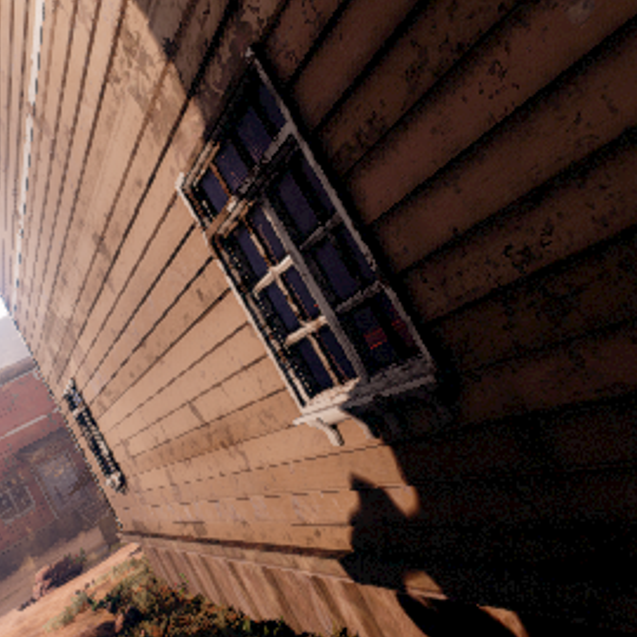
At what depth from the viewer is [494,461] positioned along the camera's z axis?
2976 mm

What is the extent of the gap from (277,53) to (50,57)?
2.90 metres

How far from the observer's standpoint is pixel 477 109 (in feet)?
7.25

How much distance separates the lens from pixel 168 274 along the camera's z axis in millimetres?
5074

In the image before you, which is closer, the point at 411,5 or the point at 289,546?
the point at 411,5

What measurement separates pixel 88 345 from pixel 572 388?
6.70 metres

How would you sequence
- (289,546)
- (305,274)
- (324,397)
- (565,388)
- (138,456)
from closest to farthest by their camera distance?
1. (565,388)
2. (305,274)
3. (324,397)
4. (289,546)
5. (138,456)

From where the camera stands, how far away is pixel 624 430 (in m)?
2.37

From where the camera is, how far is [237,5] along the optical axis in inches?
116

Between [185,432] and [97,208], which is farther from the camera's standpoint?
[185,432]

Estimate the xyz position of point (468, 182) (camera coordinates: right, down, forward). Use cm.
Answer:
(46, -43, 239)

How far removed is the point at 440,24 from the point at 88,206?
4.37 meters

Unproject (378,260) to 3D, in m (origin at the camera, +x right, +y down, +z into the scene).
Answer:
(0.22, -0.23, 2.92)

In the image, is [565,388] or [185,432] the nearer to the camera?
[565,388]

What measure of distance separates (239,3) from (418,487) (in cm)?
227

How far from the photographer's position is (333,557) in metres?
4.63

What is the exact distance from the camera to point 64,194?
6.34m

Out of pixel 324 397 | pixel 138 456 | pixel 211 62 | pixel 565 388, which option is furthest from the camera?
pixel 138 456

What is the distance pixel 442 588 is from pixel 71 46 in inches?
150

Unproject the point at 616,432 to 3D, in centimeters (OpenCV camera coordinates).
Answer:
(89, 34, 239)

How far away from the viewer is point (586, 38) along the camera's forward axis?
183cm

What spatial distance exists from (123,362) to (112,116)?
3.14 m

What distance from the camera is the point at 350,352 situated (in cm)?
358
